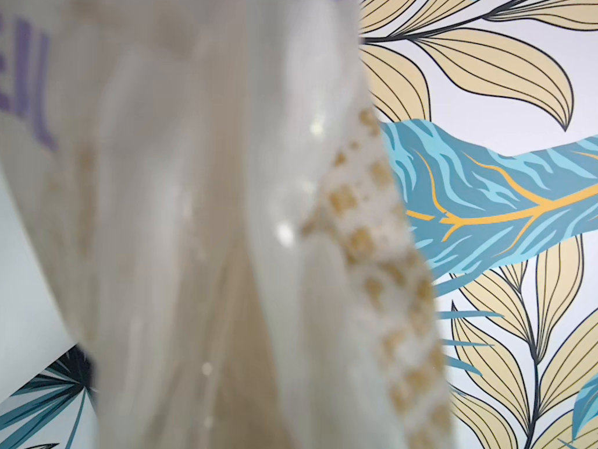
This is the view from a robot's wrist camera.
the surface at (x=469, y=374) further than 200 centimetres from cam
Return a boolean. false
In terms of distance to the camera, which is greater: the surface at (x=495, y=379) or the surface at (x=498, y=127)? The surface at (x=495, y=379) is the farther one.
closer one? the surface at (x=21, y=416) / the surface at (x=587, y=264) That would be the surface at (x=21, y=416).
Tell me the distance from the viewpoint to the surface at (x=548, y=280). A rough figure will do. The surface at (x=548, y=280) sits about 66 centimetres away.
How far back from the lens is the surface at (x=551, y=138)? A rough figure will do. Roughly 59 centimetres from the viewpoint.
